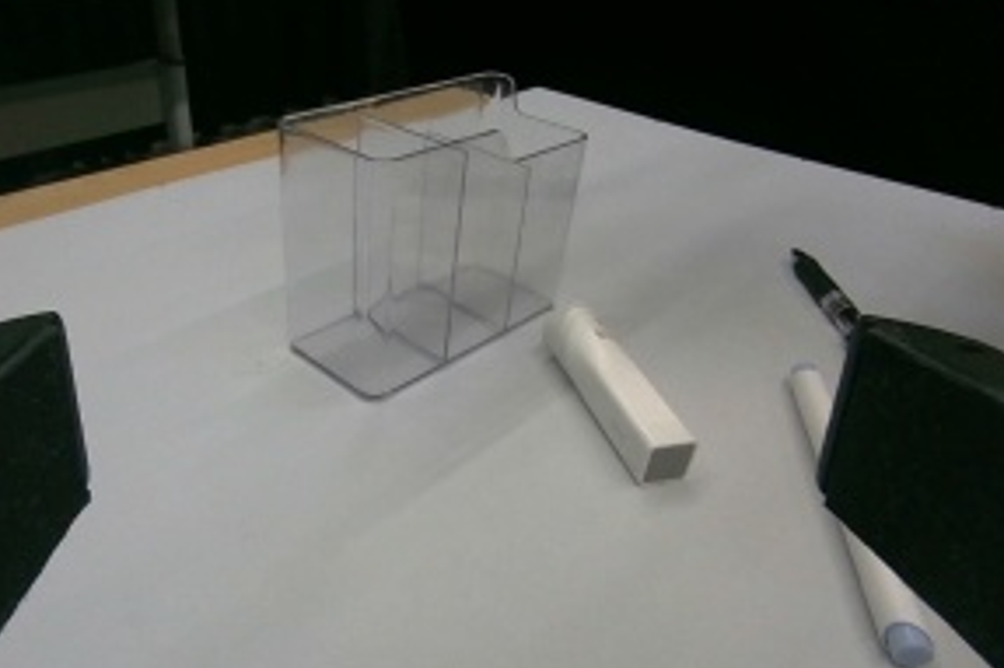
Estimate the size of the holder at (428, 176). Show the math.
Actual size ≈ 12.4 cm
Edge pixels: (427, 85), (443, 364)
Size in the image = √((443 − 427)² + (364 − 85)²) = 279 px
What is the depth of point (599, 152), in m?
0.58
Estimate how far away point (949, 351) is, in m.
0.07
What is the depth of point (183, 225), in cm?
45.0
